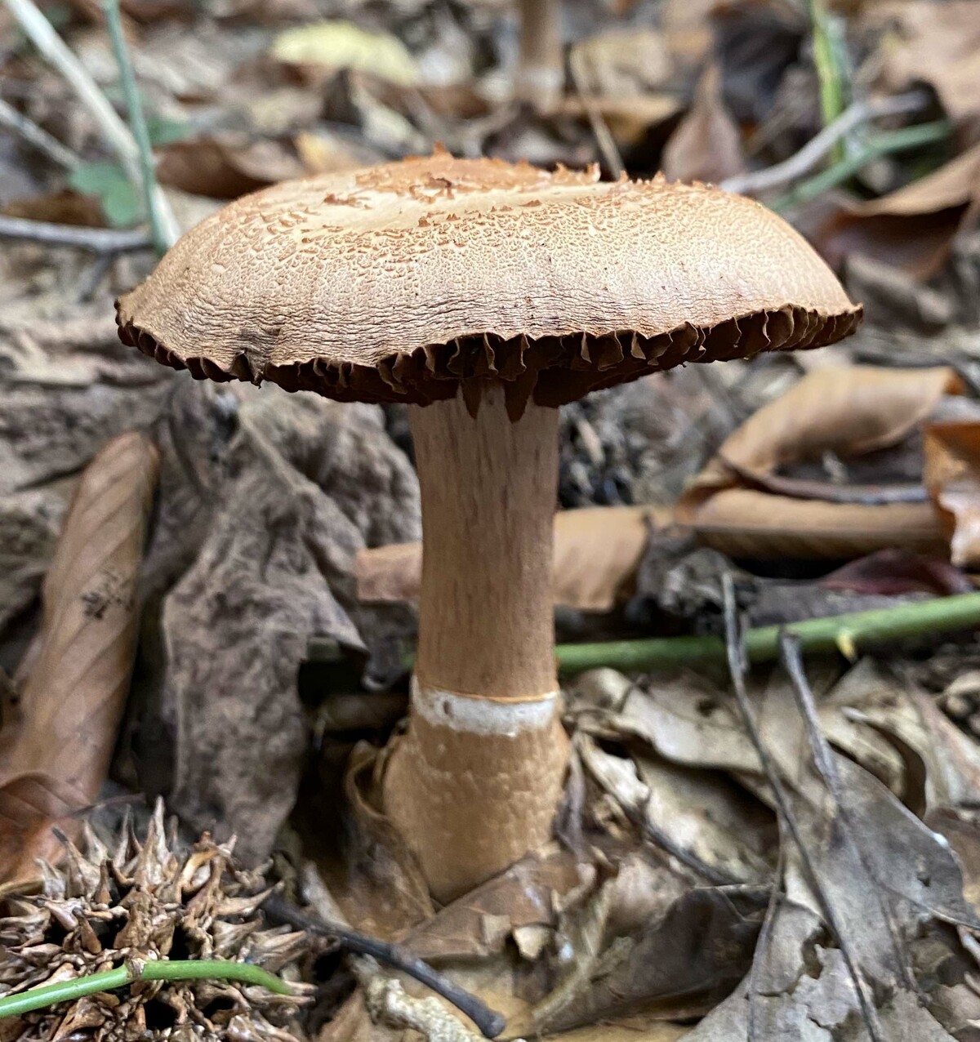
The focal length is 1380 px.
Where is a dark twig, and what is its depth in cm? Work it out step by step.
Position in the image: (835, 785)
Edge pixels: (782, 634), (913, 991)
Size in the image = √((913 − 782)² + (991 − 634)²) = 380 px
True size ≈ 4.8 cm
Distance = focal length × true size ÷ size in the image = 1380 × 4.8 ÷ 380 = 17.4 cm
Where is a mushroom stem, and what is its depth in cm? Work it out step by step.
Position in the image: (483, 647)
Edge pixels: (467, 889), (492, 385)
Size in the image = √((492 − 467)² + (889 − 385)²) = 505 px
True size ≈ 6.2 cm
Distance = focal length × true size ÷ size in the image = 1380 × 6.2 ÷ 505 = 16.9 cm
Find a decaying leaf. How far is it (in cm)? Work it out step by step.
Position in the image: (264, 582)
Edge pixels: (210, 824), (301, 395)
Size in the image = √((301 − 210)² + (824 − 395)²) = 439 px
True size ≈ 6.0 cm
Distance = focal length × true size ÷ size in the image = 1380 × 6.0 ÷ 439 = 18.9 cm
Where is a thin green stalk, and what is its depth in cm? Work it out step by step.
Position in the image: (862, 159)
Edge pixels: (771, 207), (948, 120)
Size in the image = √((948 − 771)² + (207 − 120)²) = 197 px
True size ≈ 4.3 cm
Distance = focal length × true size ÷ size in the image = 1380 × 4.3 ÷ 197 = 30.1 cm
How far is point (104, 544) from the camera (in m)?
0.185
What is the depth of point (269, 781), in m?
0.177
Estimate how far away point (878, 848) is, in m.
0.166
